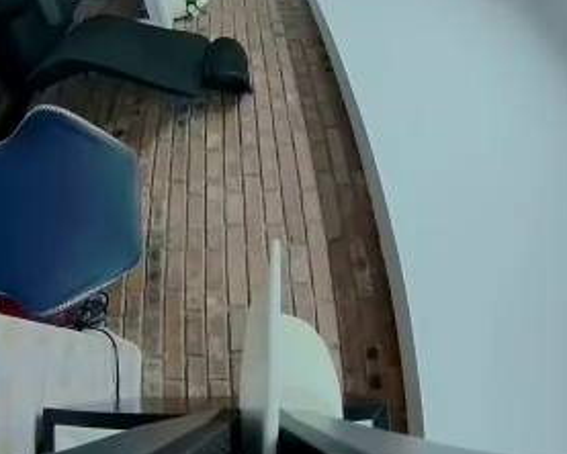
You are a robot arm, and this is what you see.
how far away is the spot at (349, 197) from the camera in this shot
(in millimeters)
About 964 mm.
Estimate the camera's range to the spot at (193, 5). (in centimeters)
About 136.3 cm.
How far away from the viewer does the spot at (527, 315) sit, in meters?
About 0.688 m.
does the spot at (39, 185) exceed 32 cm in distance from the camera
Yes.
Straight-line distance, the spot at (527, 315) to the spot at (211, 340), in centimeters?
About 83.4 cm.
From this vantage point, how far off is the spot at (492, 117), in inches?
About 38.8 in.
